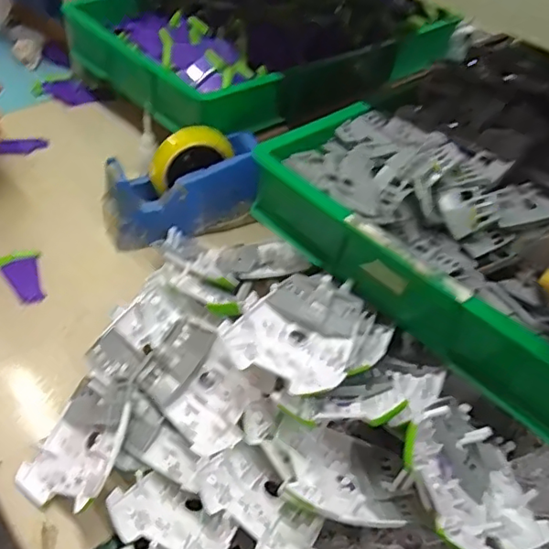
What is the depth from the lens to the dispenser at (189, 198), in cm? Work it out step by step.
Edges: (103, 207), (258, 176)
True span parallel to the image plane ≈ 19.1 cm
Span in the image = √((258 − 103)² + (207 − 176)²) = 158 px
Focal length ≈ 560 px
Depth = focal length × true span ÷ span in the image = 560 × 19.1 ÷ 158 = 67.7 cm
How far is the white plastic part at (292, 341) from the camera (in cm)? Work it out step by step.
Edges: (218, 331), (360, 330)
True span parallel to the image plane ≈ 11.8 cm
Span in the image = √((360 − 218)² + (331 − 330)²) = 142 px
Depth = focal length × true span ÷ span in the image = 560 × 11.8 ÷ 142 = 46.5 cm
